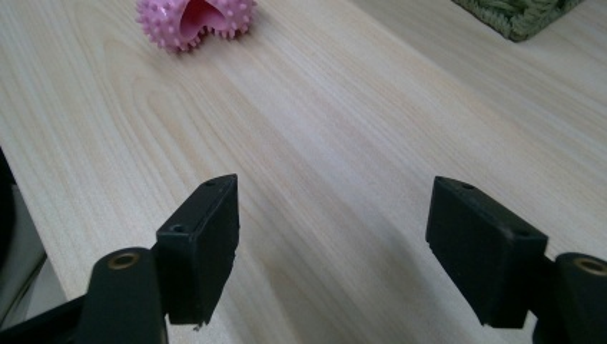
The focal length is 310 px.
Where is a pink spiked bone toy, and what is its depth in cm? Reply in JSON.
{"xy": [173, 19], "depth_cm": 14.5}
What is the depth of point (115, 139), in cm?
14.9
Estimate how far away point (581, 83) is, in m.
0.143
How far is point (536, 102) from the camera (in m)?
0.141
